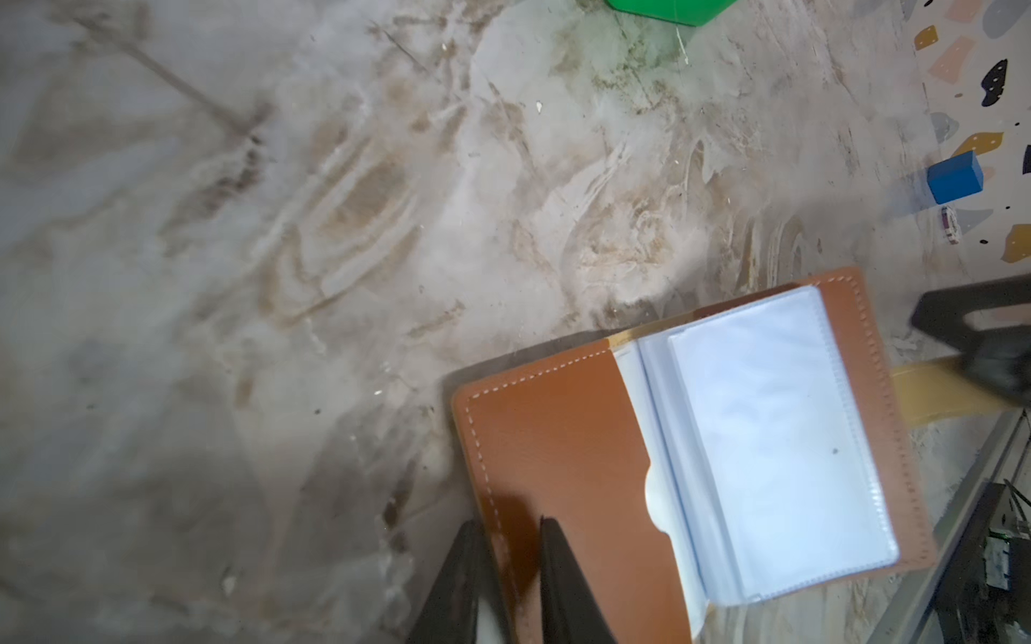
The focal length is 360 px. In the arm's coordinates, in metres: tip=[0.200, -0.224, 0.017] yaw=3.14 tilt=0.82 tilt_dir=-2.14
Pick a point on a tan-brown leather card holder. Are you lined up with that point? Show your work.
Tan-brown leather card holder: at (549, 432)
Where the gripper would land, going straight down: (508, 538)
Error right in the image ~ 0.013 m
Error up in the image ~ 0.025 m
Image right, in the arm's axes = (cos(yaw), sin(yaw)) = (cos(3.14), sin(3.14)) = (-1.000, 0.002)
Image up, in the arm's axes = (-sin(yaw), cos(yaw)) = (-0.002, -1.000)
Move = error right * image right + error up * image up = 0.013 * (-1.000, 0.002) + 0.025 * (-0.002, -1.000) = (-0.013, -0.025) m
Goal = tip + move = (0.200, -0.224) + (-0.013, -0.025) = (0.187, -0.249) m
Distance to move = sqrt((-0.013)**2 + (-0.025)**2) = 0.028 m
Lined up (within 0.02 m)? 0.028 >= 0.02, so no
